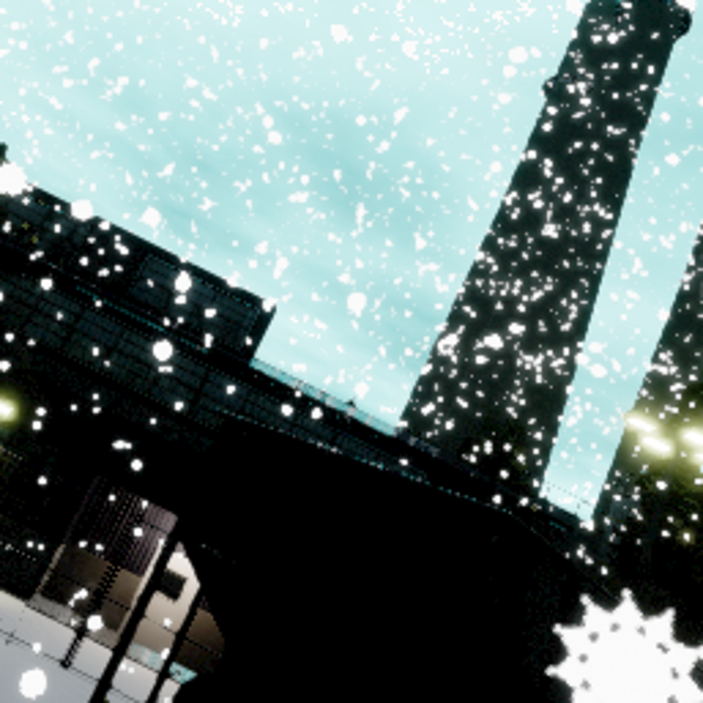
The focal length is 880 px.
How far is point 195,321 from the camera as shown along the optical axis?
27311 millimetres

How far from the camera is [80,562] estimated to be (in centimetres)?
2444

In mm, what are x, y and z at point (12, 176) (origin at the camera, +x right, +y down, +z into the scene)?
(-1818, -942, 4411)

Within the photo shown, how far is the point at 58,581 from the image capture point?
24.2 meters

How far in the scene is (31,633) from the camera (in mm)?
19086

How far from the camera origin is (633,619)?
777 millimetres

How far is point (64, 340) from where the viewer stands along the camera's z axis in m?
23.4

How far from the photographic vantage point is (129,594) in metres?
24.6

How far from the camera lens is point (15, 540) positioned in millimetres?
22288

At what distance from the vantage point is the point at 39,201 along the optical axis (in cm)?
2668
